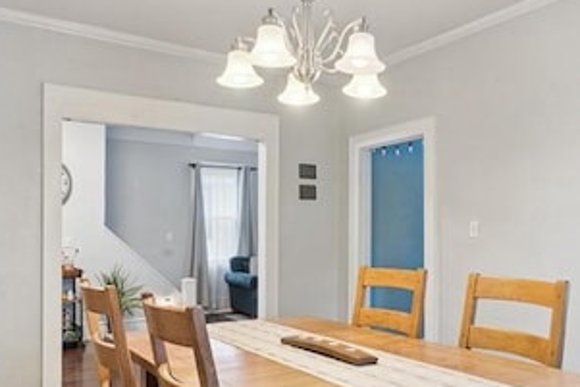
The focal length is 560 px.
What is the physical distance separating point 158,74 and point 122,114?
0.39 meters

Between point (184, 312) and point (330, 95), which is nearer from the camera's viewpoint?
point (184, 312)

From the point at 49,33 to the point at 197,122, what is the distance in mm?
1018

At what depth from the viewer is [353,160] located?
4.49m

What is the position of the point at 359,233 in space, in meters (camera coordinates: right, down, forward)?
(0.57, 0.33, 4.45)

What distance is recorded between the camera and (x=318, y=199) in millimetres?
4462

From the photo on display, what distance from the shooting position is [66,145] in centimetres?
664

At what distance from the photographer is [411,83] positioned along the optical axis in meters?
3.95

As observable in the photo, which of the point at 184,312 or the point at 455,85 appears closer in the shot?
the point at 184,312

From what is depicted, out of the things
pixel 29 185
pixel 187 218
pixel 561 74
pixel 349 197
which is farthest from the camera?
pixel 187 218

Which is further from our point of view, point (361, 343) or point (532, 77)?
point (532, 77)

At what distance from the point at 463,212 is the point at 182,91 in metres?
2.07

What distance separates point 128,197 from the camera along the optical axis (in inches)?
286

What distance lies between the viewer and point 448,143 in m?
3.61

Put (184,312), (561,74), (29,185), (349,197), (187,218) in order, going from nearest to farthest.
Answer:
(184,312)
(561,74)
(29,185)
(349,197)
(187,218)

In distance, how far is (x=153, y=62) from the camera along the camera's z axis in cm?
390

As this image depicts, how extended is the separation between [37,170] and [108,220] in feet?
12.2

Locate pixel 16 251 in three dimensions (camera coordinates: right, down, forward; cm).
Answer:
(-159, 35, 338)

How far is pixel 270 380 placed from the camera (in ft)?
5.11

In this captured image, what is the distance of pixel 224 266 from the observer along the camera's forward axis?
7.88 metres

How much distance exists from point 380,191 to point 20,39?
8.88ft

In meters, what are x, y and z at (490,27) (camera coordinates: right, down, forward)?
(1.21, -0.99, 3.35)

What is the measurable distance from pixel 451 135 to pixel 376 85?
5.30 ft
